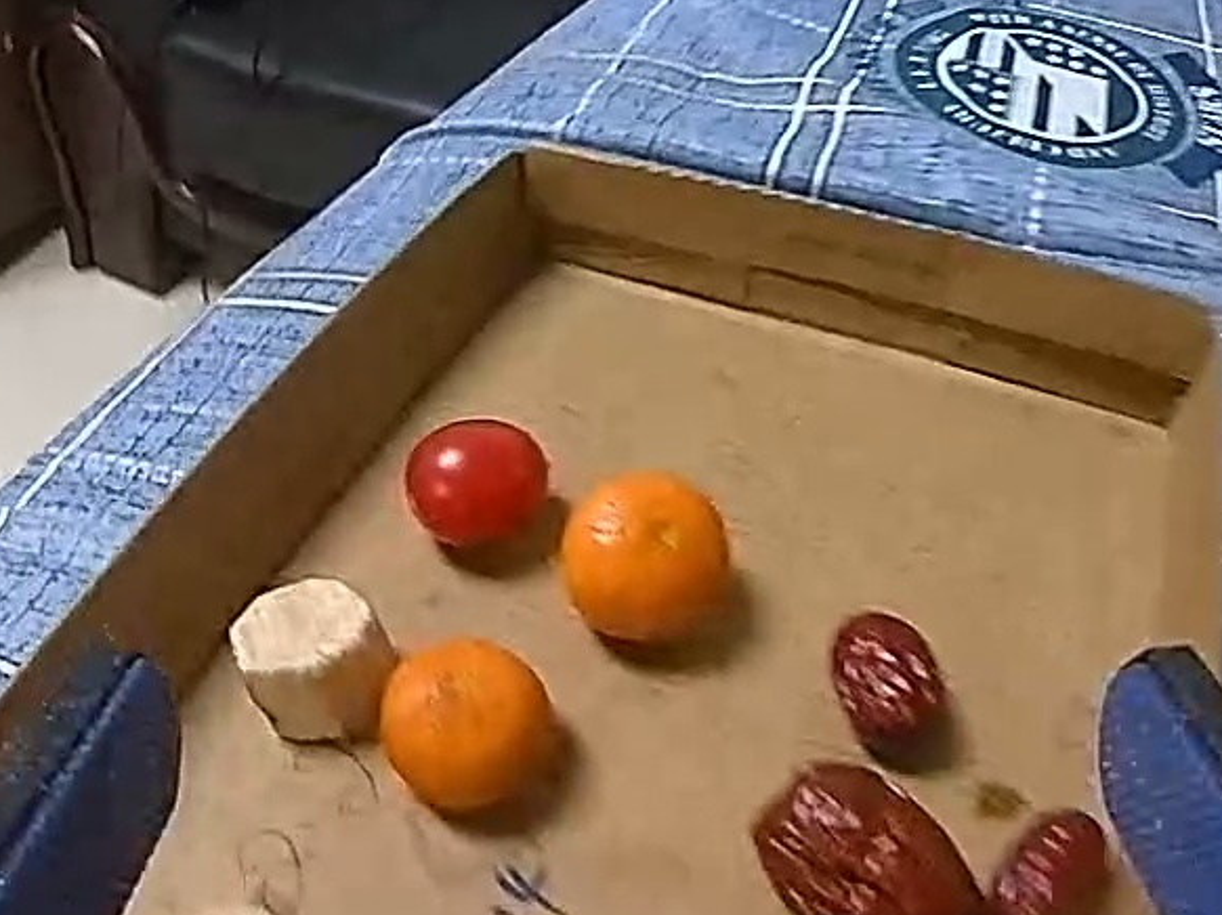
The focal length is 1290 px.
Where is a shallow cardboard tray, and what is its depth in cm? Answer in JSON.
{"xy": [968, 439], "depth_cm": 32.9}
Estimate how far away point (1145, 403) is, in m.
0.334
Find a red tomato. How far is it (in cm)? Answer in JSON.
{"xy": [479, 477], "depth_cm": 27.9}
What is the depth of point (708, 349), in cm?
35.5
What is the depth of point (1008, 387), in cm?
34.6
